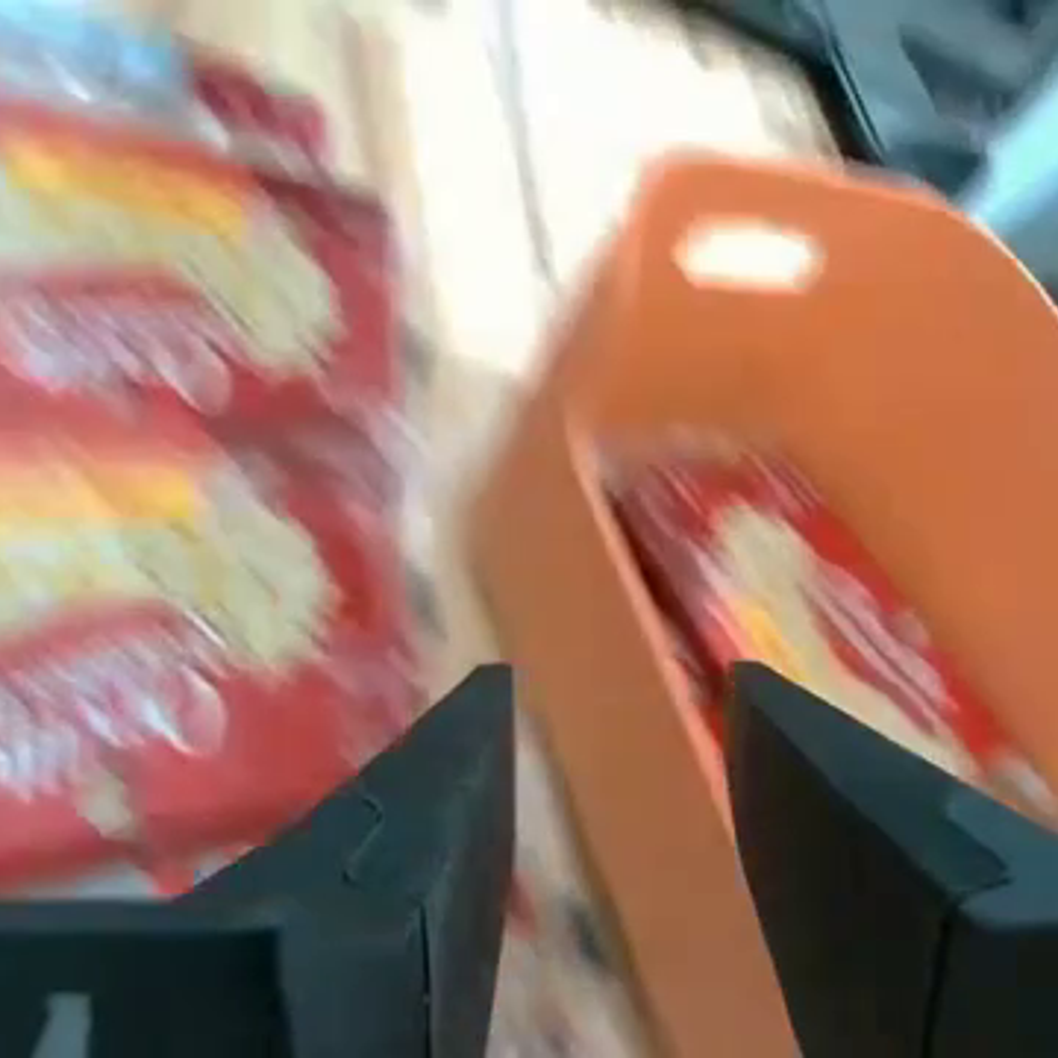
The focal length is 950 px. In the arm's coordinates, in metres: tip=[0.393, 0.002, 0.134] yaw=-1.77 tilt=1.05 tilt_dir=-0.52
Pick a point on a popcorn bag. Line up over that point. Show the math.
Popcorn bag: pixel (1, 583)
Spot straight below the gripper: (278, 933)
Offset right in the image ≈ -0.078 m
Offset up in the image ≈ 0.069 m
Image right, in the arm's axes = (cos(yaw), sin(yaw)) = (cos(-1.77), sin(-1.77)) = (-0.198, -0.980)
Image up, in the arm's axes = (-sin(yaw), cos(yaw)) = (0.980, -0.198)
Move = offset right * image right + offset up * image up = -0.078 * (-0.198, -0.980) + 0.069 * (0.980, -0.198) = (0.083, 0.063) m
Goal = tip + move = (0.393, 0.002) + (0.083, 0.063) = (0.476, 0.065) m
Length of the move = sqrt(0.083^2 + 0.063^2) = 0.104 m
Lined up to begin with (within 0.02 m)? 0.104 >= 0.02, so no
